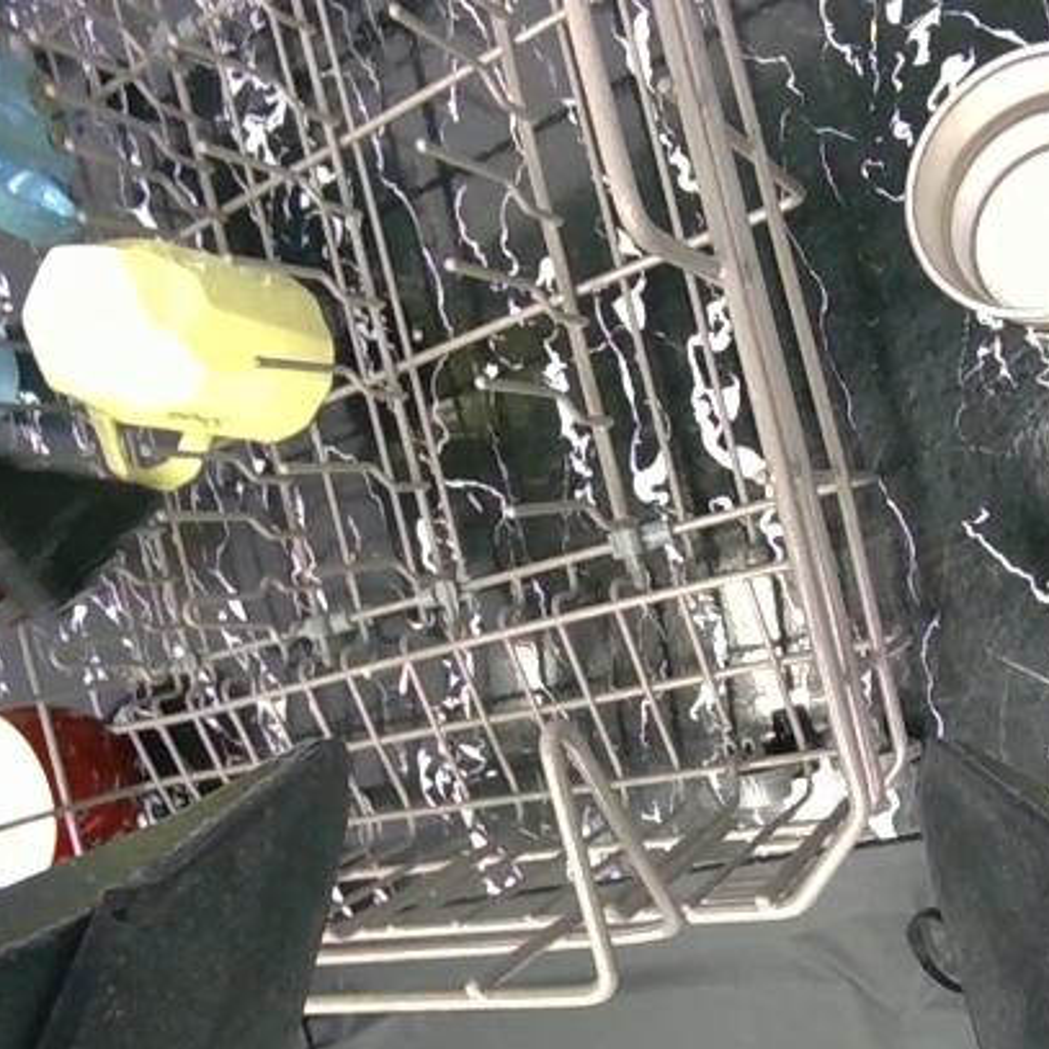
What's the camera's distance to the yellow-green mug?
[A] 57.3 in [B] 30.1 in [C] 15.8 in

C

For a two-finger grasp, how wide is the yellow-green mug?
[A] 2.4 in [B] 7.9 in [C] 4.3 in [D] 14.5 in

C

